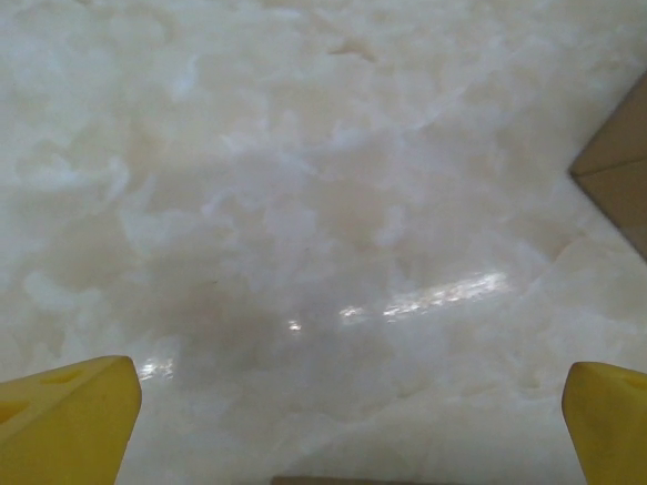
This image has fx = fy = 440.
[request] how much left or right till im lined up with the box located at (642, 169)
Give it in centimetres. Leave out the unit. Count right as positive.
[reply] 15.5
[request] How far away along the pointing direction is the box located at (642, 169) from the gripper fingertips, in centimetres? Leave out the unit.
[reply] 15.1
